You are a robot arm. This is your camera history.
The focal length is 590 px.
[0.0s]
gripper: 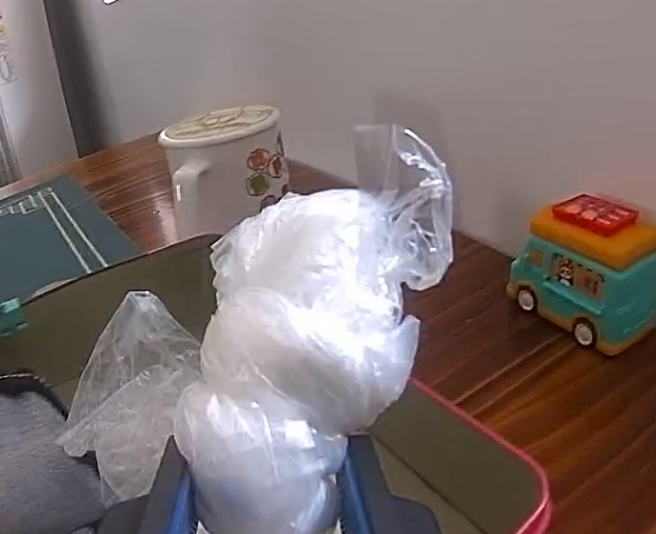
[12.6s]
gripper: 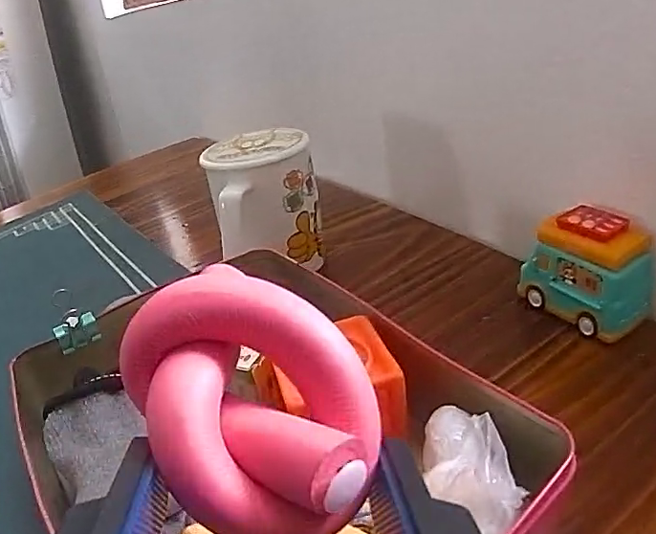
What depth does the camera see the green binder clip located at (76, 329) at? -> 31 cm
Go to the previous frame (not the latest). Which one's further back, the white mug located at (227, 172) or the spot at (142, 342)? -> The white mug located at (227, 172)
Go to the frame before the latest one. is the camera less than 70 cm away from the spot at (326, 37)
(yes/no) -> Yes
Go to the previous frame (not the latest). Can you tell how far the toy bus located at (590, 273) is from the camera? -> 28 cm
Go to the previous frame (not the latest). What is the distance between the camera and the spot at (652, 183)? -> 27 cm
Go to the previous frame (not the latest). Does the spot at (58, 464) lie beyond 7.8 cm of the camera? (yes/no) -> Yes
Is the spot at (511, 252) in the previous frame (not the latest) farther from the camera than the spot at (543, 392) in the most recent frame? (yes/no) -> Yes
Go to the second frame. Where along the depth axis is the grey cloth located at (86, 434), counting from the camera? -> 25 cm
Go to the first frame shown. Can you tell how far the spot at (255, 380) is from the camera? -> 10 cm
